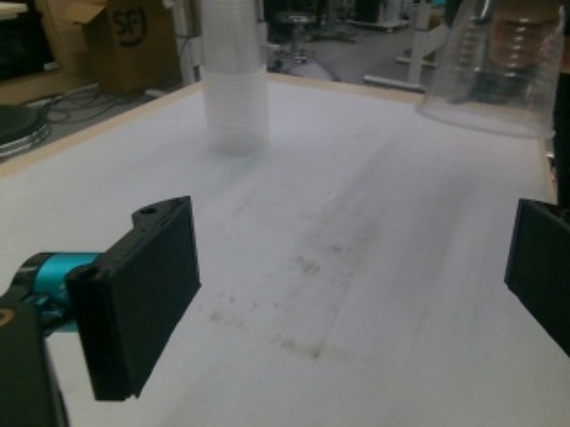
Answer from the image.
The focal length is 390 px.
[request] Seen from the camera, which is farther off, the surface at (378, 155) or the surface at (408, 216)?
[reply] surface at (378, 155)
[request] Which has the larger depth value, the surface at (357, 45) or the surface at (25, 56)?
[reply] surface at (357, 45)
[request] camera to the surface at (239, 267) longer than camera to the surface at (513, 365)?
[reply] Yes
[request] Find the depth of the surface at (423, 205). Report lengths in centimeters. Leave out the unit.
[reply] 36.0
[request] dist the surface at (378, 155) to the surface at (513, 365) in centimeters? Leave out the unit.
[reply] 27.9
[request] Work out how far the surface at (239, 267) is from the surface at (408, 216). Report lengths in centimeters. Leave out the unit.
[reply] 16.0
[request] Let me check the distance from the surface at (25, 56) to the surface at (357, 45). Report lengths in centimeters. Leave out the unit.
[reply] 282.6
